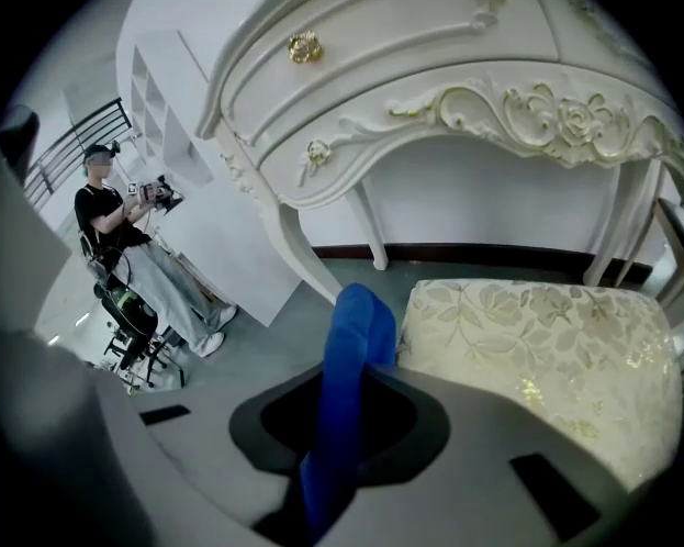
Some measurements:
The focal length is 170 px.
I'd like to know which is nearer the camera: the spot at (x=393, y=302) or the blue cloth near (x=359, y=334).
=> the blue cloth near (x=359, y=334)
From the camera, how far is the spot at (x=348, y=131)? [cm]
=> 13.6 centimetres
How far off is the spot at (x=242, y=232) from whoever took this picture? [cm]
=> 75.4 centimetres
What distance is there between the spot at (x=348, y=131) and the blue cloth near (x=359, y=334)? [cm]
=> 18.2 centimetres
